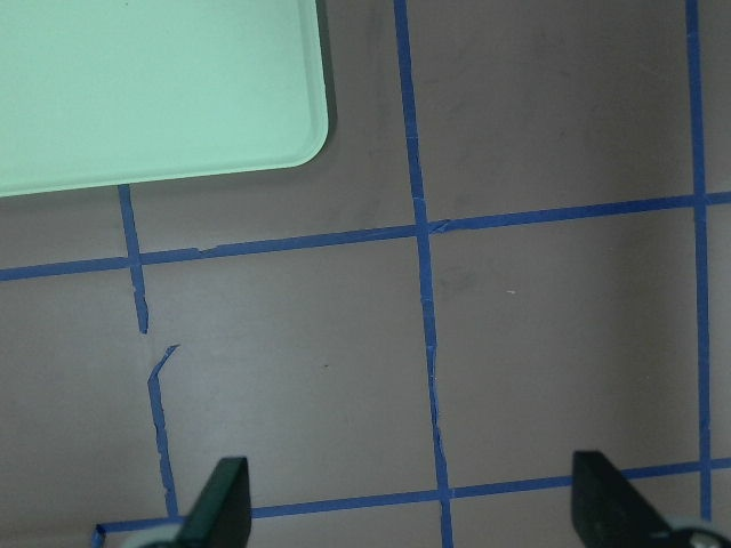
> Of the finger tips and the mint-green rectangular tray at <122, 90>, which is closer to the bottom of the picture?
the finger tips
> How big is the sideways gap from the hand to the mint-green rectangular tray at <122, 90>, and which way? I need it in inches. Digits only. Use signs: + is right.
-8.4
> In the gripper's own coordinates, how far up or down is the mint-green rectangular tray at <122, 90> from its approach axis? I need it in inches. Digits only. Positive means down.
-7.0
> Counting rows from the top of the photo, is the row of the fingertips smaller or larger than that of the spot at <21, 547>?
smaller
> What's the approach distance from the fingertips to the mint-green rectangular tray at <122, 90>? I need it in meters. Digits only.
0.284
